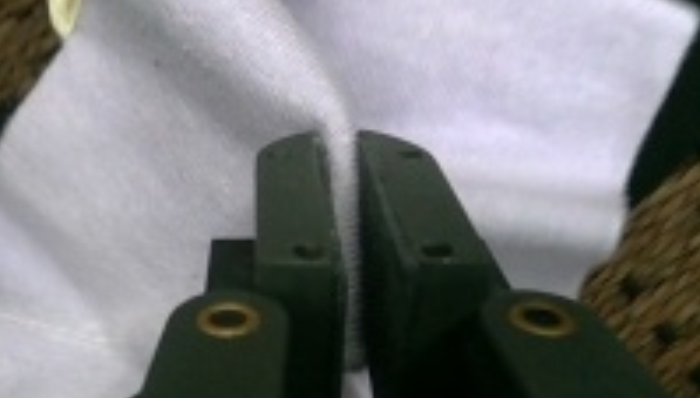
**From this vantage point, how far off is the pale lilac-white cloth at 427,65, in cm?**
13.7

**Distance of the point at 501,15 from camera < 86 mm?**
No

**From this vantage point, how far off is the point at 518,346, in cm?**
6.9

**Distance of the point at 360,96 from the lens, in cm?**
13.5

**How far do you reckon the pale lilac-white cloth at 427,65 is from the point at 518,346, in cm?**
7.7

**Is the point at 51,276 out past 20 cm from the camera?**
No

